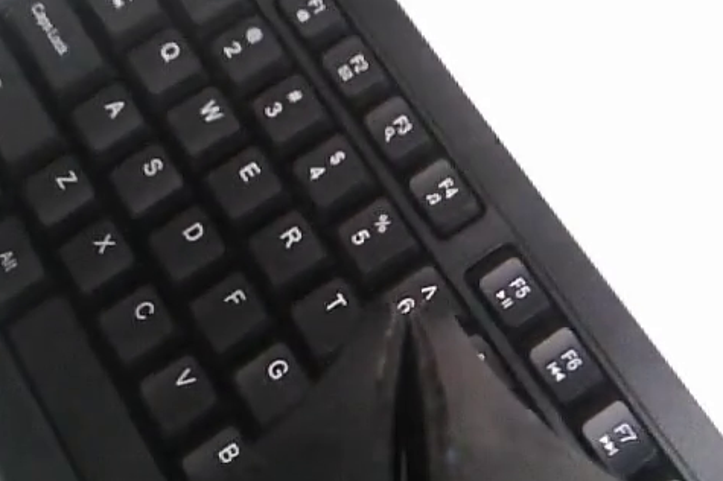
**Question:** Relative to the TCP, is the keyboard at column 184, row 159 off to the right?
1: No 2: Yes
**Answer:** 1

**Question:** How far in the gripper's pointing direction does the keyboard at column 184, row 159 lie beyond the fingertips?
1: 20.8 centimetres 2: 7.1 centimetres 3: 35.5 centimetres 4: 12.2 centimetres
**Answer:** 2

